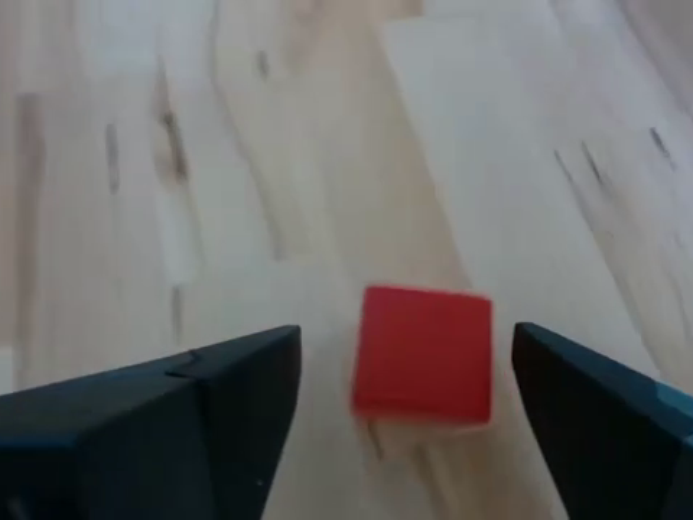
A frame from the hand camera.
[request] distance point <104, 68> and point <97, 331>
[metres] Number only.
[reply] 0.099
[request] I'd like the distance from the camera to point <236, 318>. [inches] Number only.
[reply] 5.4
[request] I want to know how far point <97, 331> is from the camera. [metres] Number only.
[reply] 0.136
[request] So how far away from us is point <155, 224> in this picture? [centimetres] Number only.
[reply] 14.9
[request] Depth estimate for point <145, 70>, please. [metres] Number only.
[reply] 0.173
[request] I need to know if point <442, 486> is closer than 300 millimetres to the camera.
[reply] Yep
